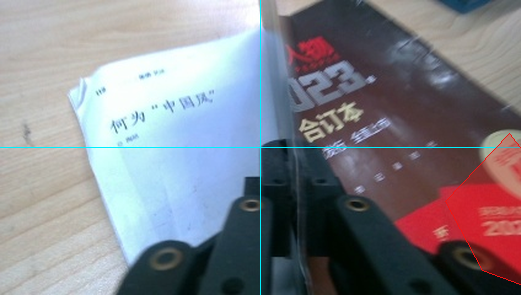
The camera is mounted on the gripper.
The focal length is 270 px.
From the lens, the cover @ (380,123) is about 14.3 centimeters away.
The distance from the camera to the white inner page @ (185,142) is 13.4 centimeters.
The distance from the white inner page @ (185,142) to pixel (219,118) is 2.1 centimeters.
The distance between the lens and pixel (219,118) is 13.6 centimeters.
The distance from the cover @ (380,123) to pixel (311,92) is 4.1 centimeters.
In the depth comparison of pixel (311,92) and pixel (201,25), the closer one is pixel (311,92).
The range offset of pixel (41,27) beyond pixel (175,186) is 5.3 centimeters.
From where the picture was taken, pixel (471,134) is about 14.3 centimeters away.
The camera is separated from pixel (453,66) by 17.4 centimeters.
